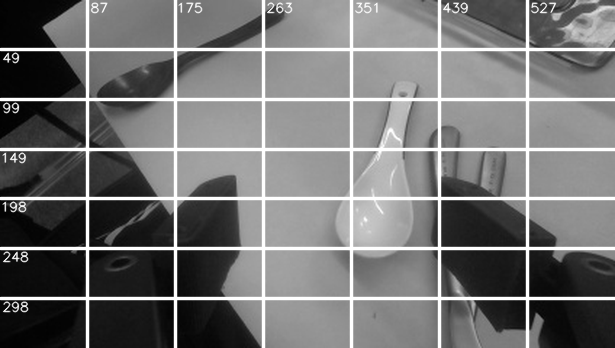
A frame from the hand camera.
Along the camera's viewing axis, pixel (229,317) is 18.7 cm out.
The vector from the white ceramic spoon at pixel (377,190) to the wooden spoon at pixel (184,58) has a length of 21.4 cm.
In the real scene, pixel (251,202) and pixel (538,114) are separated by 19.6 cm, point to point.
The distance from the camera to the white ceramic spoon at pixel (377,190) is 19.6 cm.
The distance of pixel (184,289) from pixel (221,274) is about 1.7 cm.
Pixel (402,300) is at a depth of 17.3 cm.
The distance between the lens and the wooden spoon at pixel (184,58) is 28.6 cm.
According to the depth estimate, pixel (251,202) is 21.9 cm from the camera.
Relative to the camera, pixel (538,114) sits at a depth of 20.0 cm.
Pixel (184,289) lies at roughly 6.8 cm from the camera.
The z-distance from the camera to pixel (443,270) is 17.5 cm.
